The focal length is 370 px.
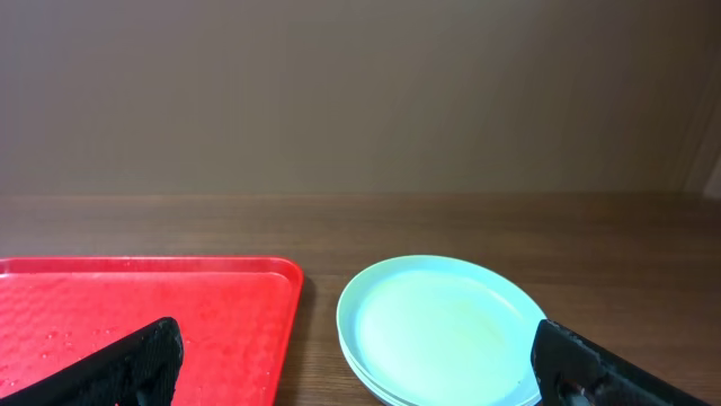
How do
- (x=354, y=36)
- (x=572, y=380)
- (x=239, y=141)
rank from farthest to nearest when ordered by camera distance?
(x=239, y=141) > (x=354, y=36) > (x=572, y=380)

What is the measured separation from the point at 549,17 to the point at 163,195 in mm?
682

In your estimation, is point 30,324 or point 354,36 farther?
point 354,36

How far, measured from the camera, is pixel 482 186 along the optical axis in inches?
24.79

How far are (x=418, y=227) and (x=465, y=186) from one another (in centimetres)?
15.4

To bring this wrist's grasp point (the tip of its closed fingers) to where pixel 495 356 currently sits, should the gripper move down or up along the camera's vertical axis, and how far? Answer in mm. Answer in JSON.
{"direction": "down", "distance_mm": 98}

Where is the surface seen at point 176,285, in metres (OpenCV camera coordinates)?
(-0.204, 0.095, 0.411)

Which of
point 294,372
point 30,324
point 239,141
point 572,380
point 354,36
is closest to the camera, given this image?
point 572,380

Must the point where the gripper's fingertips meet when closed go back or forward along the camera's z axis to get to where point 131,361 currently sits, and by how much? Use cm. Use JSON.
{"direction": "back", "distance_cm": 2.1}

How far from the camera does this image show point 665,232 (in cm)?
50.4

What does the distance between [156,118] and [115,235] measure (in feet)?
0.65

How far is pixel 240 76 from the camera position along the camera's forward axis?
560 mm

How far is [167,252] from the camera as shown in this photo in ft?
1.58

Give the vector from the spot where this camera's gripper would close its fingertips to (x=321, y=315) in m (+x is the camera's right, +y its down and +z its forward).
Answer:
(-0.036, 0.080, 0.275)

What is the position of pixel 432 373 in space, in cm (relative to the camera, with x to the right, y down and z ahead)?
(6.1, 14.1, 29.7)

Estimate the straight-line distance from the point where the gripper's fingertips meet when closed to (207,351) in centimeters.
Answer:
28.5

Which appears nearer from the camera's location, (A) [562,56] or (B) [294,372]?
(B) [294,372]

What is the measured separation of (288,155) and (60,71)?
1.228ft

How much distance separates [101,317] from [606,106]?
729 millimetres

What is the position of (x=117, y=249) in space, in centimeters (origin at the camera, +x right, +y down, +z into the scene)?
(-32.2, 6.5, 48.8)

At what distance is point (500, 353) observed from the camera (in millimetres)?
315

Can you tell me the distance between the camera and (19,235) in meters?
0.53

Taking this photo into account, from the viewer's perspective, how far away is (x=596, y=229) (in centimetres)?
51.6

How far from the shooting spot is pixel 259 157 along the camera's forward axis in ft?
2.02

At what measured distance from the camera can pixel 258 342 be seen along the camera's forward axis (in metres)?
0.34

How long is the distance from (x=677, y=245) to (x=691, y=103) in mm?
246

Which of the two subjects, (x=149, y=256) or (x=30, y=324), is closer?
(x=30, y=324)
